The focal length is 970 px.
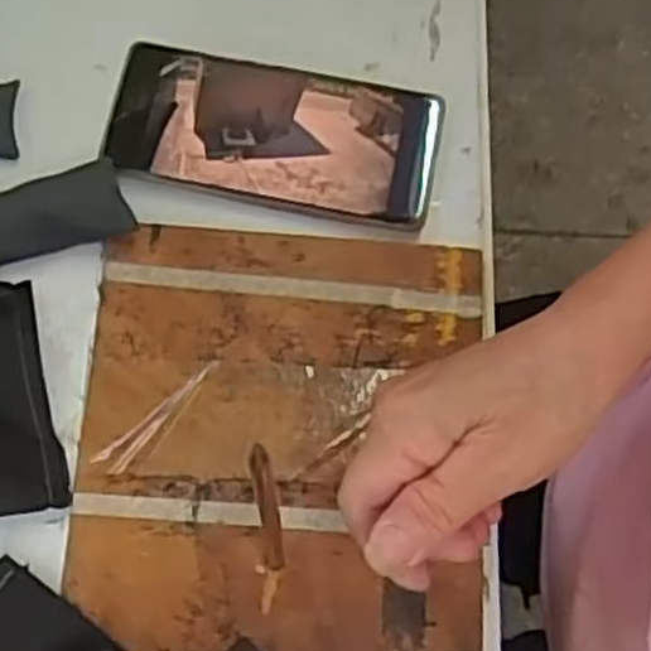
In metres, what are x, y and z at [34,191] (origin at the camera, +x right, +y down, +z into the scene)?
(-0.136, -0.063, 0.453)

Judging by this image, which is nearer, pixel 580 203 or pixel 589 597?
pixel 589 597

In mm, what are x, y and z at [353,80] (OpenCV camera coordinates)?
(14, -125, 503)

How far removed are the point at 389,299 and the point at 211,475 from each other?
0.117 meters

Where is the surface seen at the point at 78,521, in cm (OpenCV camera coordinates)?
(-10.6, 8.4, 41.1)

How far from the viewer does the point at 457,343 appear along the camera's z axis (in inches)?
17.76

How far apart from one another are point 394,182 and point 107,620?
24.2cm

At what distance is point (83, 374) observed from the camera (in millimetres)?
445

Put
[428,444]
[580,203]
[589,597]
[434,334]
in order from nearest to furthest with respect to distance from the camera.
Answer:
1. [428,444]
2. [589,597]
3. [434,334]
4. [580,203]

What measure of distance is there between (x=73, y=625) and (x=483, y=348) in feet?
0.664

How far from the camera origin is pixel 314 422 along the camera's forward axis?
0.434 m

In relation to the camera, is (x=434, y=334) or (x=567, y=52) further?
(x=567, y=52)

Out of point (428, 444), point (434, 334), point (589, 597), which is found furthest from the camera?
point (434, 334)

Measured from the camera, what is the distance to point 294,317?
450 millimetres

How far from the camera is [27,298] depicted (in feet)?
1.485

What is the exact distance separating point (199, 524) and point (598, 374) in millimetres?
184

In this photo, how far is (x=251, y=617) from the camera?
0.404 m

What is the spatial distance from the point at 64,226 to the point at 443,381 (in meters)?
0.214

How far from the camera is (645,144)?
1374 mm

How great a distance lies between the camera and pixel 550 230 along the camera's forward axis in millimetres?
1321

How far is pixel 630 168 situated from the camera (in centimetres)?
136.2

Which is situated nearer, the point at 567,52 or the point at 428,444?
the point at 428,444

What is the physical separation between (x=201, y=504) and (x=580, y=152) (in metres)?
1.086
